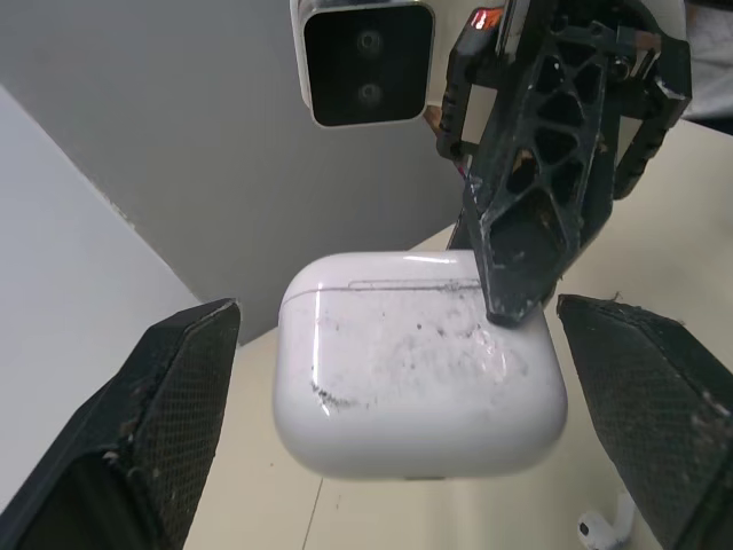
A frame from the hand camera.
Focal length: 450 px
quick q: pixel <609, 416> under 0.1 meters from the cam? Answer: Yes
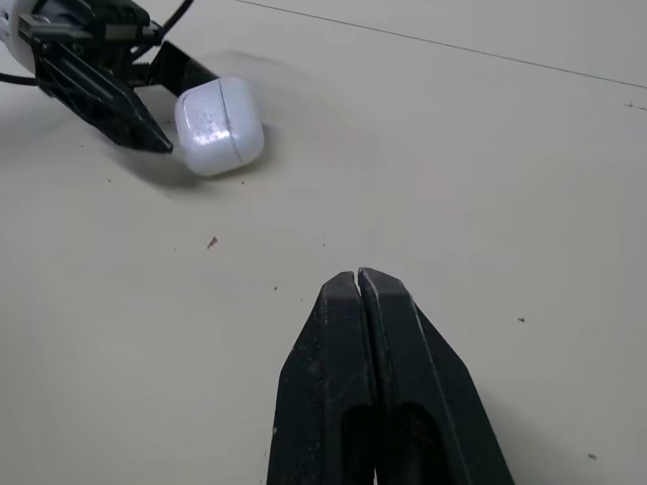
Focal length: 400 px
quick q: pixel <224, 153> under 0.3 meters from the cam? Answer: Yes
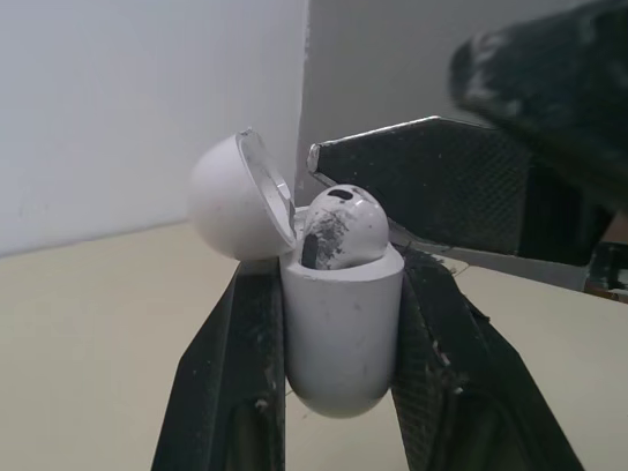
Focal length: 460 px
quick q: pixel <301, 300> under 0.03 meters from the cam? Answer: No
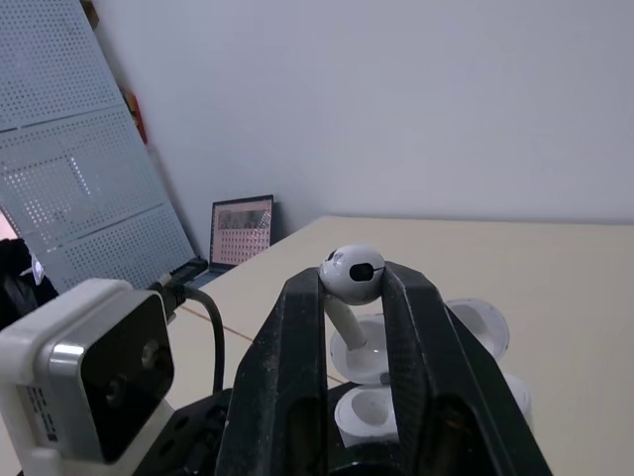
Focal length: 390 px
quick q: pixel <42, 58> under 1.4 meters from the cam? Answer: Yes
